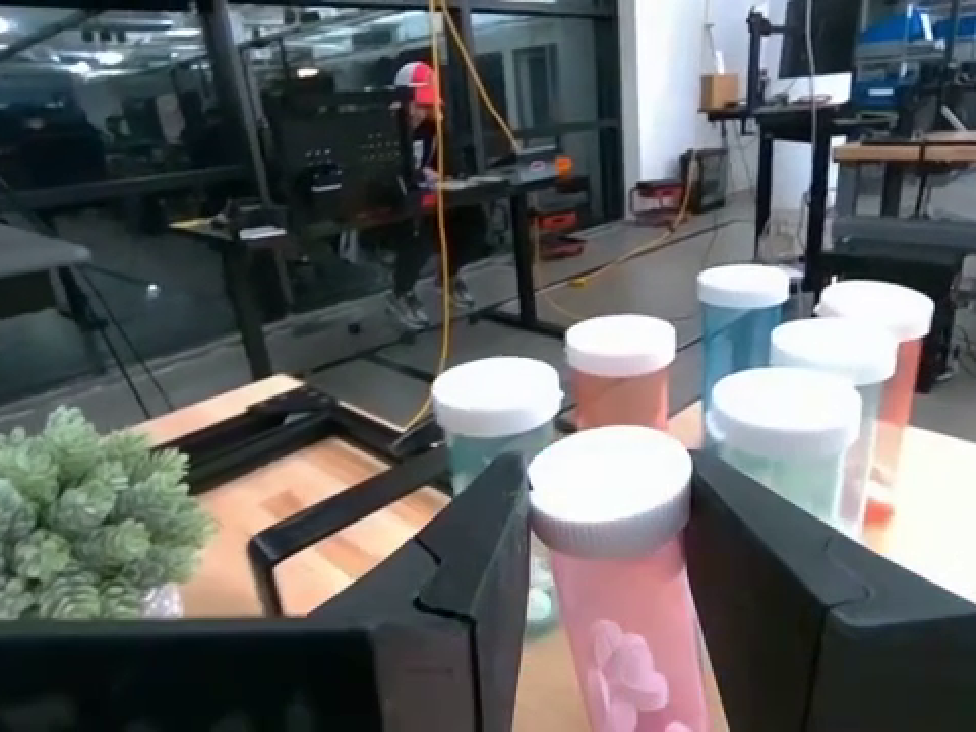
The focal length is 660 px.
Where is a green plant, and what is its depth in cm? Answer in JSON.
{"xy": [43, 525], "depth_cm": 27.5}
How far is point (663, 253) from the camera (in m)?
4.51
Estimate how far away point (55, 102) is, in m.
3.02
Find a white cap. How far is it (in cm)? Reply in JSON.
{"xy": [608, 474], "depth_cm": 9.9}
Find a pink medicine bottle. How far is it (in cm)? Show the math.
Pixel: (619, 344)
Edges: (572, 372), (667, 372)
Size in pixels = 667 - 572 = 95 px
Real size ~ 2.3 cm
Distance = focal length * real size / size in pixels = 660 * 2.3 / 95 = 16.0 cm
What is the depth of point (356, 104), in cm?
217.0
